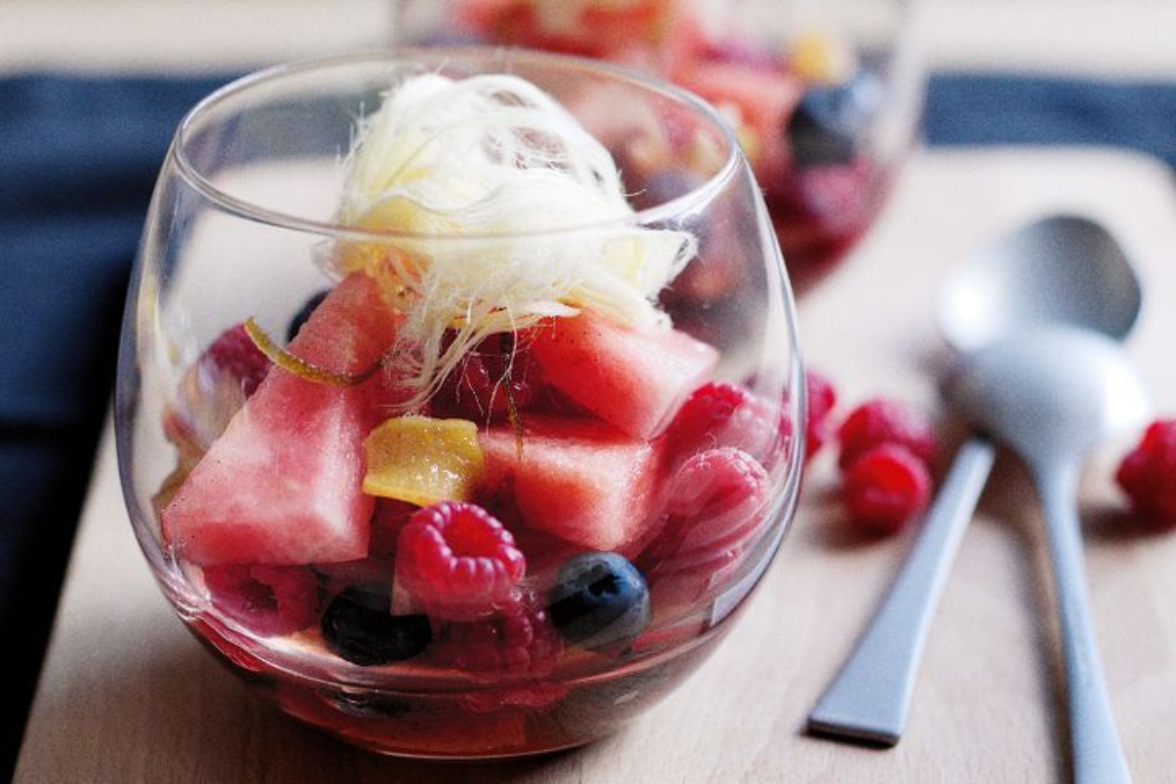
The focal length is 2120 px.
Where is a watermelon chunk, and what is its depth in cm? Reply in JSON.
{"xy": [294, 449], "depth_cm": 27.5}
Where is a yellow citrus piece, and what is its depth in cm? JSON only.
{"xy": [423, 459], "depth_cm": 27.2}
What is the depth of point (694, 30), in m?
0.455
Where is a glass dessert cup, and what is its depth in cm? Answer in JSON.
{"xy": [459, 396], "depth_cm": 27.5}
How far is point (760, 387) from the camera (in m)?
0.306
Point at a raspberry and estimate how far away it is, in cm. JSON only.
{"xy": [458, 561], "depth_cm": 26.2}
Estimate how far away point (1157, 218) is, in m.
0.500
